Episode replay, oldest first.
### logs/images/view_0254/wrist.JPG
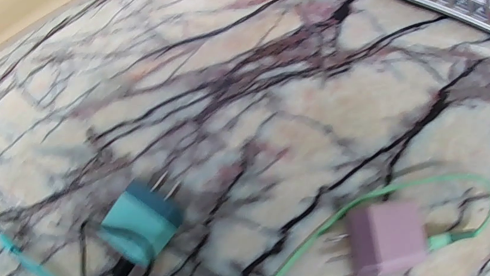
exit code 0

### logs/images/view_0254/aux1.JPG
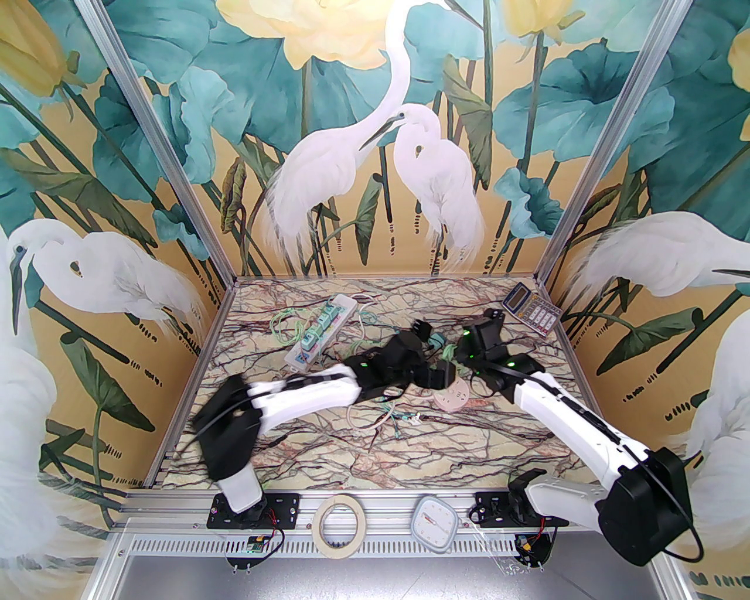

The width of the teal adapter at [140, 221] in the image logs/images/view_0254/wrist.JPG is 45 millimeters.
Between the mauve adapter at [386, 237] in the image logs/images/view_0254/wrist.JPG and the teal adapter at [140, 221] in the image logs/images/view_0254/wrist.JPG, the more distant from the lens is the teal adapter.
